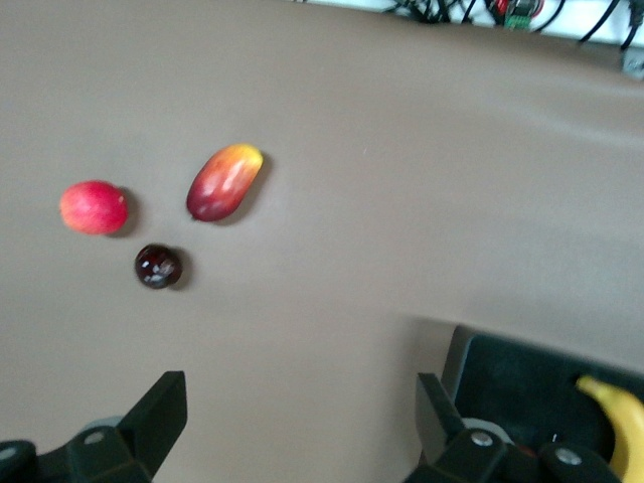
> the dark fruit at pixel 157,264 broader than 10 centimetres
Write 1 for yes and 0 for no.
0
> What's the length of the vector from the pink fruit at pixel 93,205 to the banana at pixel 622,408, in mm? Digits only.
695
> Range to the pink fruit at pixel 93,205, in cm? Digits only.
50.2
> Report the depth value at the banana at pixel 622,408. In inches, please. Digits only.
17.9
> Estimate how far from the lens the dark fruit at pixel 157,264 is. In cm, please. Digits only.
50.4
